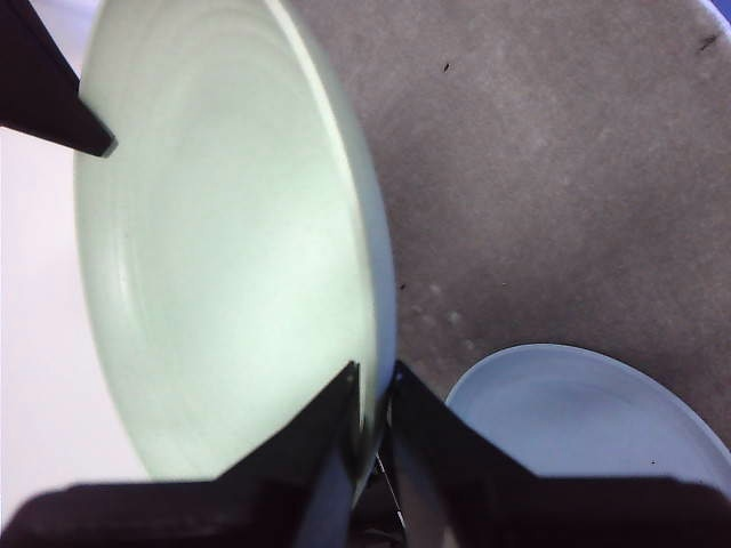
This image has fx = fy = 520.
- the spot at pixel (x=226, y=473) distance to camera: 8.0 centimetres
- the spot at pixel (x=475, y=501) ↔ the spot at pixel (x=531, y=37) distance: 31.1 centimetres
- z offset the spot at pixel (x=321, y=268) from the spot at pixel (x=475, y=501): 8.3 centimetres
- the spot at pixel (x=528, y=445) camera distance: 34.2 centimetres
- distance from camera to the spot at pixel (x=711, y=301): 26.0 centimetres
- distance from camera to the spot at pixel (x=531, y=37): 31.1 centimetres
